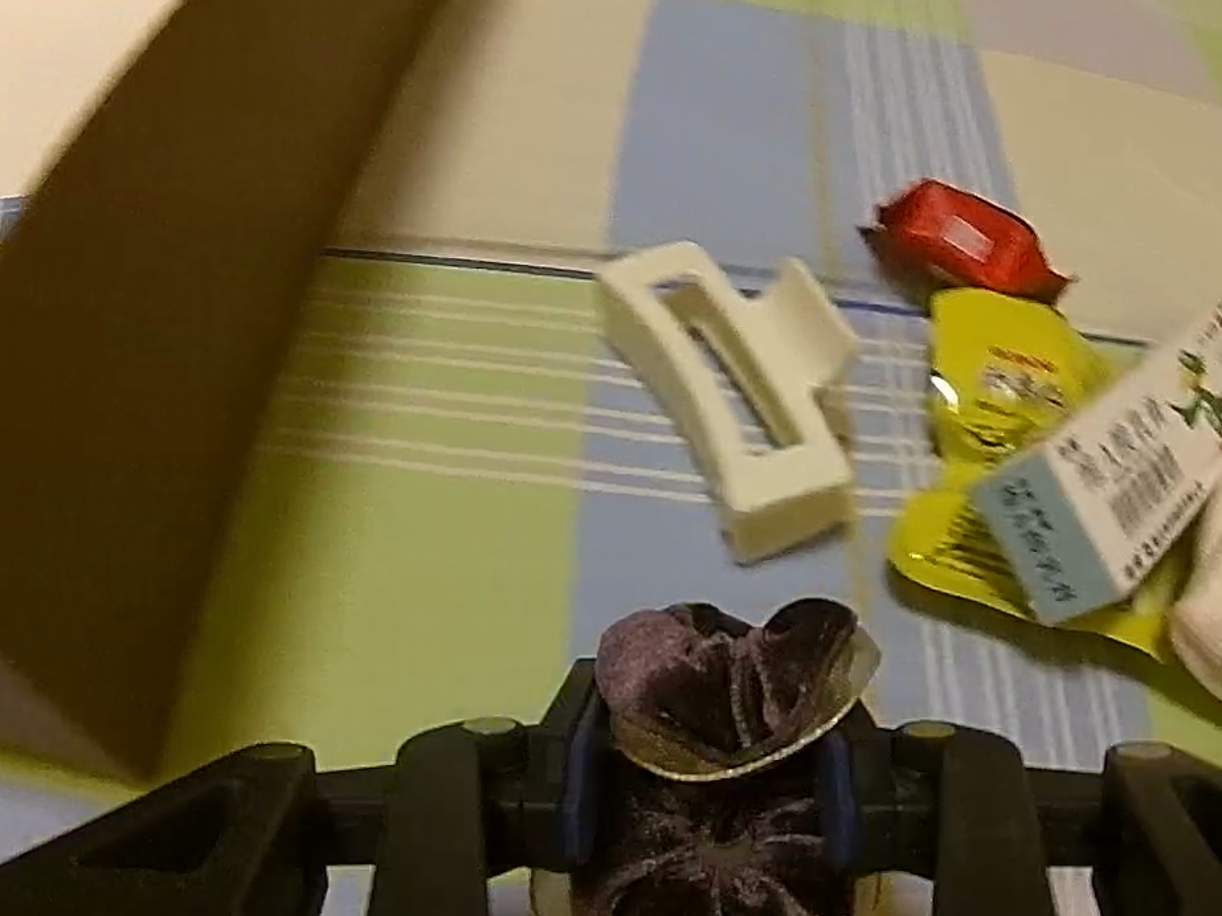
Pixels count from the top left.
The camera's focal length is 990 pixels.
<question>Length of the red wrapper? Tell me briefly.</question>
<answer>close to 59 mm</answer>
<question>How far back from the lens is the red wrapper? Tell me briefly.</question>
<answer>Looks like 276 mm.</answer>
